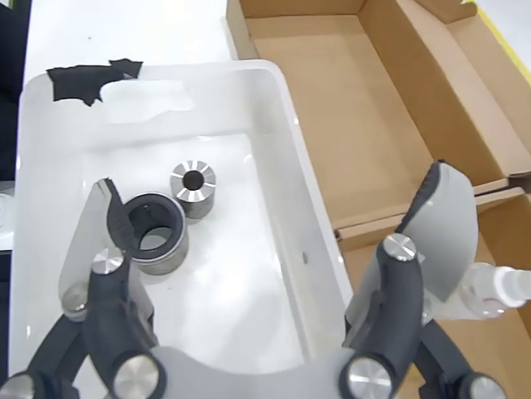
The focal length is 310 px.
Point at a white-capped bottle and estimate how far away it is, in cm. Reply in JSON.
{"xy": [489, 290], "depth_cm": 19.6}
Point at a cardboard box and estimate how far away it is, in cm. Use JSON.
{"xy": [397, 75], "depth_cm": 40.9}
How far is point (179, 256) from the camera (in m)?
0.246
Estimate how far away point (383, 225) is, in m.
0.252
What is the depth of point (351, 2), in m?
0.444
